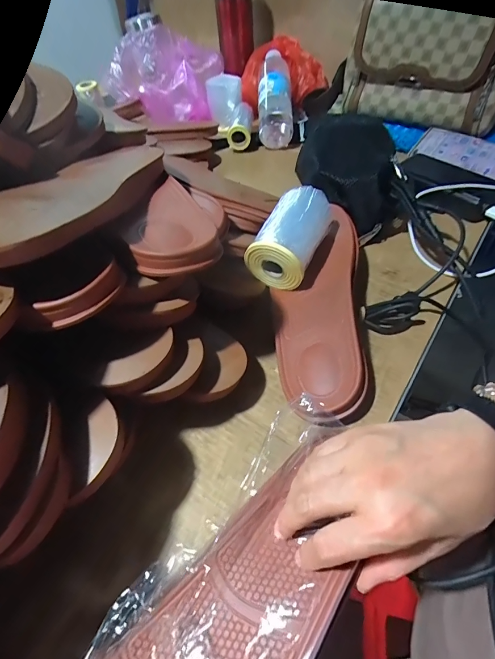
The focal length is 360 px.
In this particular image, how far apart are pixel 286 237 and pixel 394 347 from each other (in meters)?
0.16

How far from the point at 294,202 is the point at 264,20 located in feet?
2.16

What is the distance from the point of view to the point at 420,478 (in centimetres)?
19.9

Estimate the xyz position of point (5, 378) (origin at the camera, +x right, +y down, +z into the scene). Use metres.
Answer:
(-0.147, 0.030, 0.216)

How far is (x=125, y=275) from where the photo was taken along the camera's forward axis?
25.9 cm

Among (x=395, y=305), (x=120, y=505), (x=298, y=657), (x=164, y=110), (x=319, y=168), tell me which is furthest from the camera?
(x=164, y=110)

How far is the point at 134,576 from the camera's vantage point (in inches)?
10.38

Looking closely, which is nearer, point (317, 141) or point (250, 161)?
point (317, 141)

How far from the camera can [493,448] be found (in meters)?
0.21

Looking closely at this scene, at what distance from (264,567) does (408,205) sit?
0.43 meters

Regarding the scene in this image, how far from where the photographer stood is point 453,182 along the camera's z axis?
0.48 m

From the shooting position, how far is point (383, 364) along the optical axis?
36.1 centimetres

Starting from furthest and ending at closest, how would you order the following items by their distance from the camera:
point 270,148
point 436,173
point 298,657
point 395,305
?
point 270,148 > point 436,173 > point 395,305 > point 298,657

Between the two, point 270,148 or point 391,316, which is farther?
point 270,148

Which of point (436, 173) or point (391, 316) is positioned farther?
point (436, 173)

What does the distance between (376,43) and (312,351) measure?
564mm

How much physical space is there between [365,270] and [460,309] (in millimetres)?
114

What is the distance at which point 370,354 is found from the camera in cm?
36.8

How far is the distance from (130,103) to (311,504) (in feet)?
2.58

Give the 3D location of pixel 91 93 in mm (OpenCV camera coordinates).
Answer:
(-322, -485, 733)

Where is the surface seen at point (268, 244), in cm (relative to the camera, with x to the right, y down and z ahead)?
(2.2, -8.7, 36.4)

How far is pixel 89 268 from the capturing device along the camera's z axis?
9.87 inches

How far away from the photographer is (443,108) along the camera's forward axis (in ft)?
1.90
